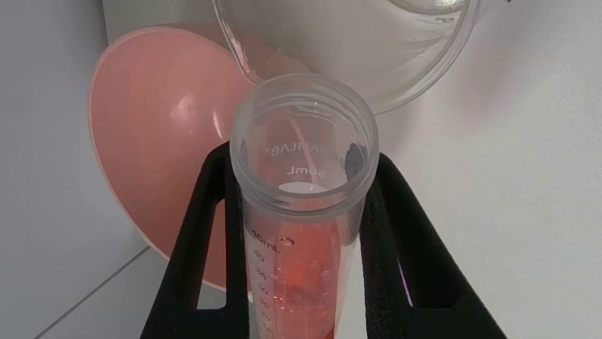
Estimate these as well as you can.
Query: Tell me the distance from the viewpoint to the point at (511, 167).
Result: 249 mm
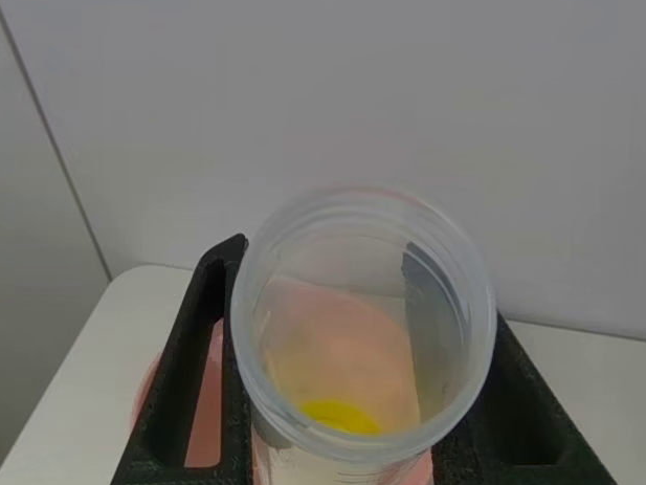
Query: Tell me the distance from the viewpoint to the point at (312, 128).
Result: 371 mm
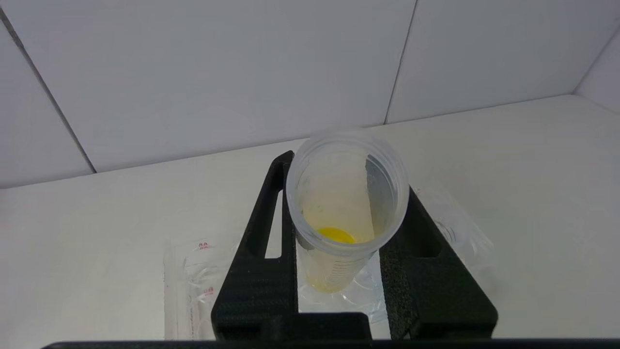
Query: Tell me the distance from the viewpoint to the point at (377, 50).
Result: 389 mm
